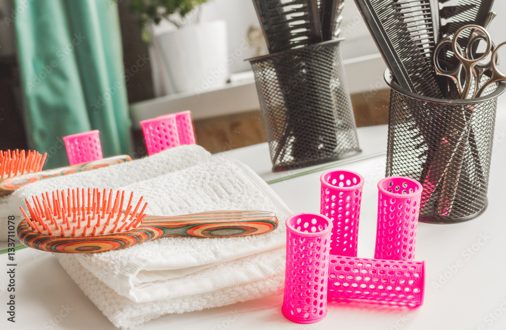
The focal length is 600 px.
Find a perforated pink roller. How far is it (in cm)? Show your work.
Pixel: (306, 267)
Edge pixels: (303, 323), (309, 213)
Size in the image = sqrt((309 - 303)^2 + (323 - 213)^2) = 110 px
Actual size: about 7.1 cm
Depth = focal length * actual size / size in the image = 600 * 7.1 / 110 = 38.7 cm
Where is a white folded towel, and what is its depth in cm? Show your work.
Pixel: (192, 253)
Edge pixels: (104, 282), (272, 191)
Size in the image = sqrt((272 - 104)^2 + (282 - 191)^2) = 191 px
Actual size: about 13.6 cm
Depth = focal length * actual size / size in the image = 600 * 13.6 / 191 = 42.7 cm
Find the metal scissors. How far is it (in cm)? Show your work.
Pixel: (464, 58)
Edge pixels: (460, 98), (474, 25)
Size in the image = sqrt((474 - 460)^2 + (98 - 25)^2) = 74 px
Actual size: about 6.0 cm
Depth = focal length * actual size / size in the image = 600 * 6.0 / 74 = 48.6 cm
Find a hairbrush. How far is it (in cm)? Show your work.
Pixel: (120, 224)
Edge pixels: (21, 222), (276, 224)
Size in the image = sqrt((276 - 21)^2 + (224 - 222)^2) = 255 px
Actual size: about 17.6 cm
Depth = focal length * actual size / size in the image = 600 * 17.6 / 255 = 41.4 cm
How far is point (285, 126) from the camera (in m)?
0.57
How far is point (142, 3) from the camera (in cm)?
49.4
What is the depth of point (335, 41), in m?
0.56
